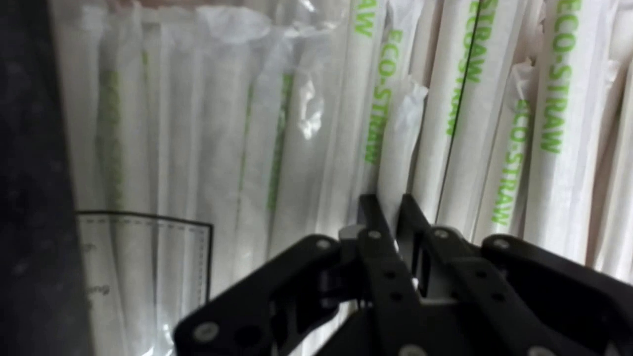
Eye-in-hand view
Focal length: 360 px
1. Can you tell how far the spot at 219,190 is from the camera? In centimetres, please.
~14.3 cm
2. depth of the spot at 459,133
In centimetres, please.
~15.3 cm
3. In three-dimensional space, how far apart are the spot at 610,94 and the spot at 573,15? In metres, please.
~0.044 m
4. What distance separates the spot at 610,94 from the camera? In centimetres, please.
~14.6 cm
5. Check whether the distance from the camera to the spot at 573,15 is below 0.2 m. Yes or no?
yes
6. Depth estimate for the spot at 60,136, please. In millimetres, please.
~70 mm
